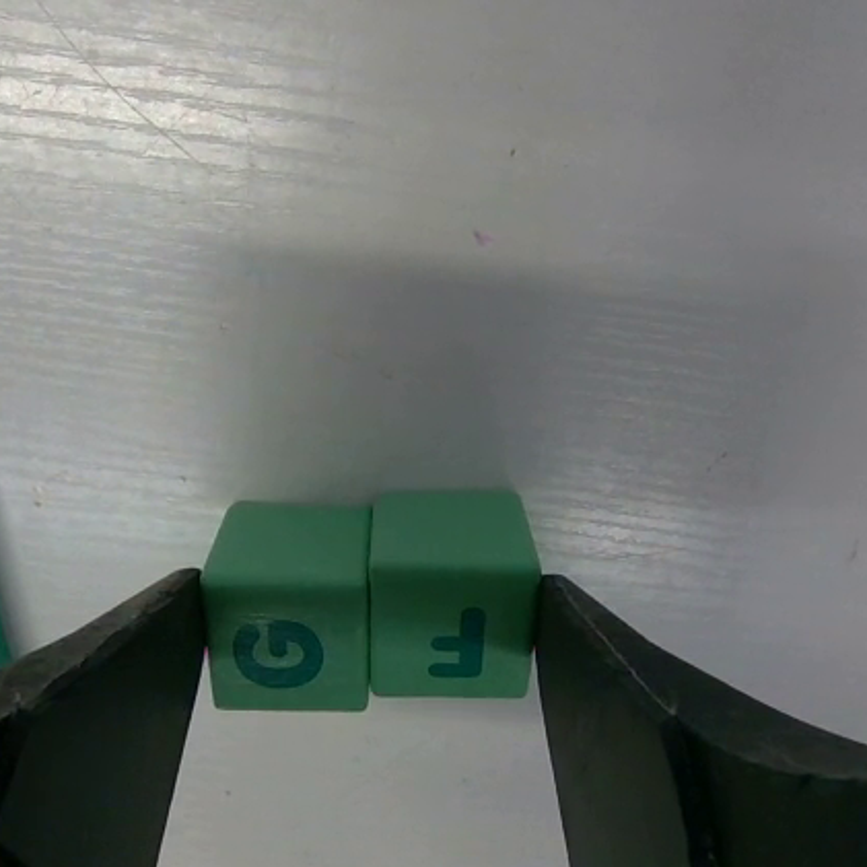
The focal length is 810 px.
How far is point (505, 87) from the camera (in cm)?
13.2
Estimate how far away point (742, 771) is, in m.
0.061
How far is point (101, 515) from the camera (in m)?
0.167
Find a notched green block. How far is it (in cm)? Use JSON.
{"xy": [456, 571], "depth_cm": 13.8}
